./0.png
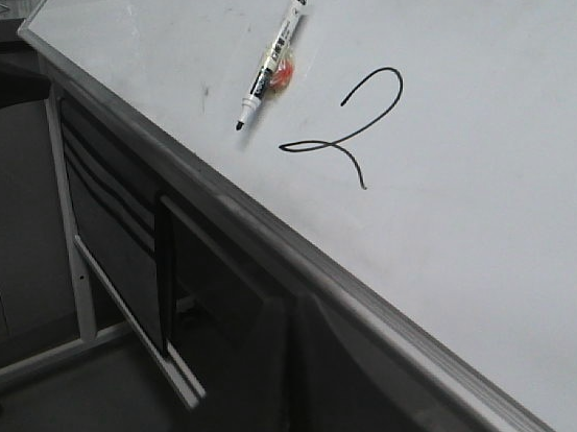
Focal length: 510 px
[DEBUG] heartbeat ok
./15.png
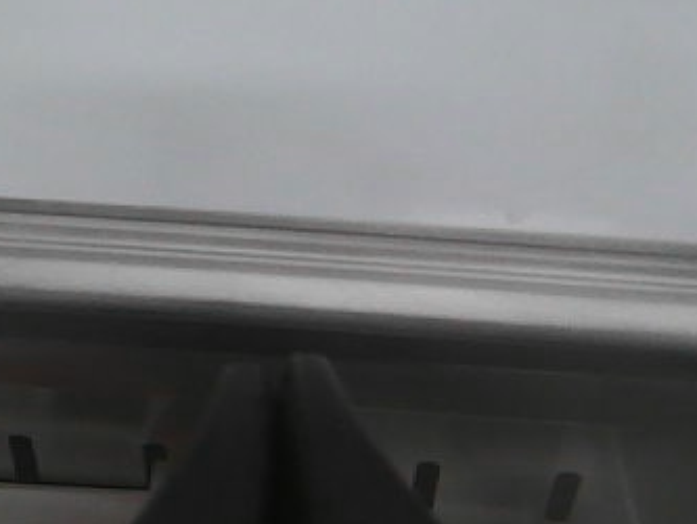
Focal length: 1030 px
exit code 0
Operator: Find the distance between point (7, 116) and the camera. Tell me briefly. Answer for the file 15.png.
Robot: The photo places point (7, 116) at a depth of 0.189 meters.
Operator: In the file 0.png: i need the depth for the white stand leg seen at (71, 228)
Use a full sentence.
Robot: The white stand leg seen at (71, 228) sits 1.053 meters from the camera.
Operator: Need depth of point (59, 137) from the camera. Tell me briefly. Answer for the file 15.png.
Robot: The camera sees point (59, 137) at a depth of 0.190 meters.
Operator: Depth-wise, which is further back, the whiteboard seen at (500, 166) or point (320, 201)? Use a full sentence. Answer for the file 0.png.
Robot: Checking the whiteboard seen at (500, 166) against point (320, 201), the farther from the camera turns out to be point (320, 201).
